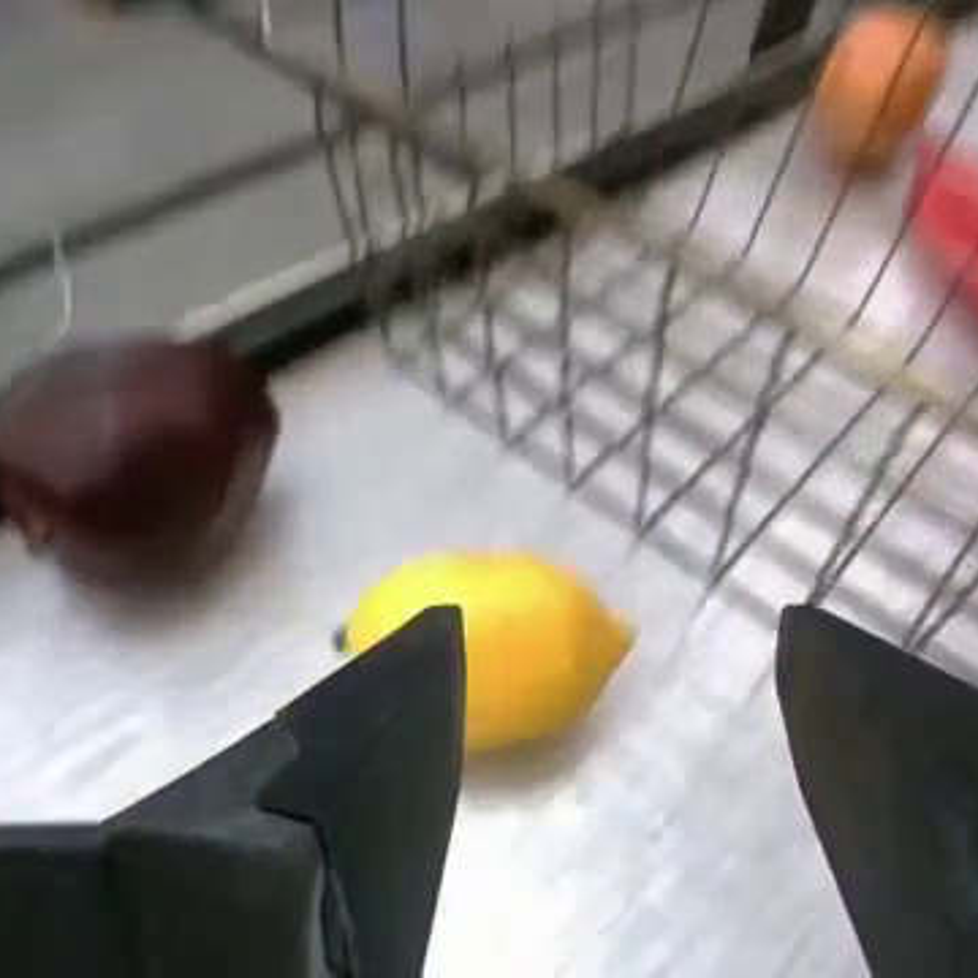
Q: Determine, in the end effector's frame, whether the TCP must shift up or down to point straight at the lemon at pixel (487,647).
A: It's down.
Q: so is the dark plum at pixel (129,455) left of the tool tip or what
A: yes
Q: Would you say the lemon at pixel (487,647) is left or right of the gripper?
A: I'm going with left.
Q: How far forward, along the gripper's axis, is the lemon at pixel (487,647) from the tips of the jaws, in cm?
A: 9.5 centimeters ahead.
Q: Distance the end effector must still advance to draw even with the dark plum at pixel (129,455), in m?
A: Approximately 0.119 meters.
